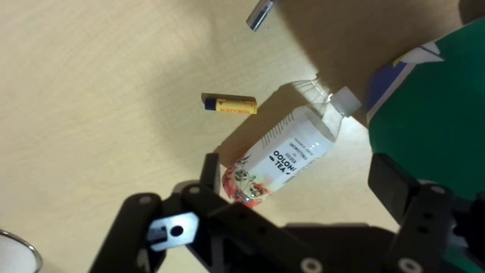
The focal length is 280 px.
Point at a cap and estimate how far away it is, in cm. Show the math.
Position in the image: (344, 101)
Opposite edges: (336, 92), (354, 112)
Apparent span = sqrt((354 - 336)^2 + (112 - 92)^2) = 27 px
True span: about 3.3 cm
Depth = focal length * true span / apparent span = 280 * 3.3 / 27 = 34.2 cm
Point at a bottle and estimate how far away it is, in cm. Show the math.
Position in the image: (297, 142)
Opposite edges: (274, 126), (308, 165)
Apparent span = sqrt((308 - 274)^2 + (165 - 126)^2) = 52 px
True span: about 6.4 cm
Depth = focal length * true span / apparent span = 280 * 6.4 / 52 = 34.5 cm
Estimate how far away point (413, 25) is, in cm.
31.4
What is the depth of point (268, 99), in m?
0.368
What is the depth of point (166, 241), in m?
0.114
